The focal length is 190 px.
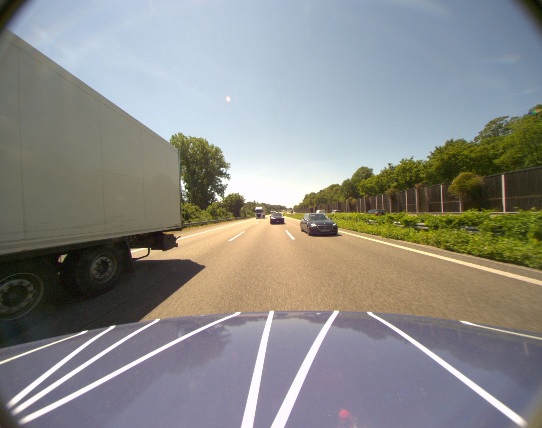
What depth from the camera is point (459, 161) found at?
2956cm

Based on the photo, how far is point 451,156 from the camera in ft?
98.9

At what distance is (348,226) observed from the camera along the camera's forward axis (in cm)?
1650

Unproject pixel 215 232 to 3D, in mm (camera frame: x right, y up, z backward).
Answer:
(-5405, -1556, -18217)

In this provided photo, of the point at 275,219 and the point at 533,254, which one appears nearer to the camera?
the point at 533,254

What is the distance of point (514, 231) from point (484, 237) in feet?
2.75

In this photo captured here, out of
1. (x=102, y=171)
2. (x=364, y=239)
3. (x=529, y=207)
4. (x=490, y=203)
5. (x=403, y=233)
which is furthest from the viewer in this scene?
(x=490, y=203)

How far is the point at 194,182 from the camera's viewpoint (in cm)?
7154

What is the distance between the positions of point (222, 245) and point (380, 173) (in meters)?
50.8

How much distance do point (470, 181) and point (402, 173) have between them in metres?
15.7

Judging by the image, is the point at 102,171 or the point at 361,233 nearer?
the point at 102,171

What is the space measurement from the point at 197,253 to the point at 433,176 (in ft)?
139

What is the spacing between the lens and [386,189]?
47969 millimetres

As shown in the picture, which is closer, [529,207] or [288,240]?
[288,240]

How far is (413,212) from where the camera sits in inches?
1458

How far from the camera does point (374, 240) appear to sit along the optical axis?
10.4 meters

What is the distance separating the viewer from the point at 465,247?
6.56 meters

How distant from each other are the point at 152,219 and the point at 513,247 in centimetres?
1037

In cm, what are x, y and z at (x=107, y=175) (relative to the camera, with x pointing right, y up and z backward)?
(-339, 84, -391)

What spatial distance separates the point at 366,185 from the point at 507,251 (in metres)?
57.8

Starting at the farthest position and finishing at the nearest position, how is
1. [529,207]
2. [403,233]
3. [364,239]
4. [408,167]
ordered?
[408,167], [529,207], [364,239], [403,233]

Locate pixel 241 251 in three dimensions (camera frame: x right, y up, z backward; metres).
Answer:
(-1.36, -1.58, -8.43)

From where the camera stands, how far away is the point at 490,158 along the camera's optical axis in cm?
2891
